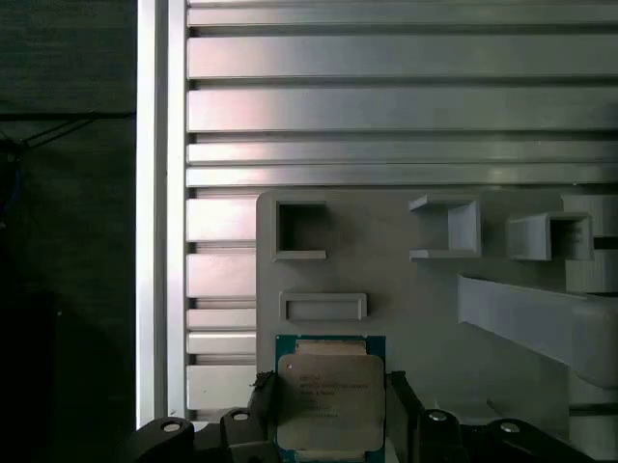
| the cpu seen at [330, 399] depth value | 151 millimetres. |
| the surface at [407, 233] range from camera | 263 millimetres. |
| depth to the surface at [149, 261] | 273 millimetres. |
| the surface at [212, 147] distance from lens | 256 millimetres. |
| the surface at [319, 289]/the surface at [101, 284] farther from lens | The surface at [101, 284]. |
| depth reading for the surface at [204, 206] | 274 millimetres. |
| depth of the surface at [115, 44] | 1093 millimetres. |
